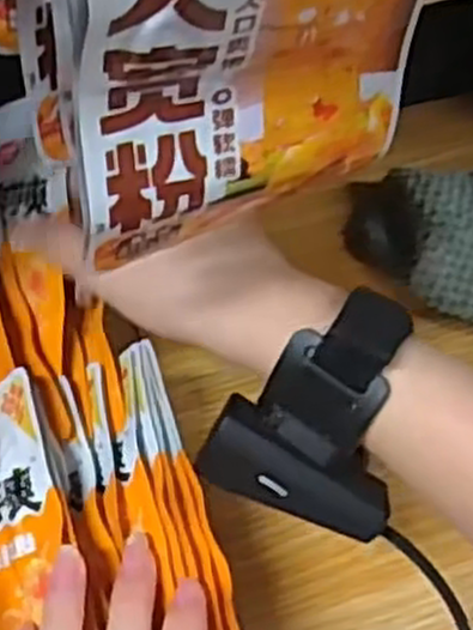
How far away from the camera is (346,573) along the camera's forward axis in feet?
1.366

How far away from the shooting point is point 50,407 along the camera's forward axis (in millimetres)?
374

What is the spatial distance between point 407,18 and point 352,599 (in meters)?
0.262

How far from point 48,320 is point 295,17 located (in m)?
0.209

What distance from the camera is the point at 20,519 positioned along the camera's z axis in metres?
0.349

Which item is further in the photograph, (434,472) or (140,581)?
(140,581)

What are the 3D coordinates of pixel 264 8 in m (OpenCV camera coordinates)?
(0.006, -0.068, 0.208)

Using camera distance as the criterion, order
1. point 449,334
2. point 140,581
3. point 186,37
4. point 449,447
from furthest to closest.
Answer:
point 449,334
point 140,581
point 449,447
point 186,37

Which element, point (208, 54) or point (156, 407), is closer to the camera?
point (208, 54)

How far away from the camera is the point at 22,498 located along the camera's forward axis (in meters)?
0.351

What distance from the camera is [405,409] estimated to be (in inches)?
11.79

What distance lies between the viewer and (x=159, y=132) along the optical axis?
23.3 centimetres

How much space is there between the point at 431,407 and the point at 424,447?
1.3 centimetres

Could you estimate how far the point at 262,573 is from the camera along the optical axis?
41.2cm

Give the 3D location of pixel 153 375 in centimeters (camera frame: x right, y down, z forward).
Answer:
(-3.3, 2.4, 37.4)

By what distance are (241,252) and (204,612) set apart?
122 mm

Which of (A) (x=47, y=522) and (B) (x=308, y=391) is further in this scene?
(A) (x=47, y=522)

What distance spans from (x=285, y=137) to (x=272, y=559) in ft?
0.733

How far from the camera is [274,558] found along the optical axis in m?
0.411

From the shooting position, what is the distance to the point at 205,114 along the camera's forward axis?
235mm

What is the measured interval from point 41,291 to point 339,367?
0.491 ft

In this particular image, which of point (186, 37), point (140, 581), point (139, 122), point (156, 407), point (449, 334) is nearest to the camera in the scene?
point (186, 37)

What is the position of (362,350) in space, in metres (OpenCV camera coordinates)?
(0.038, 0.011, 0.293)
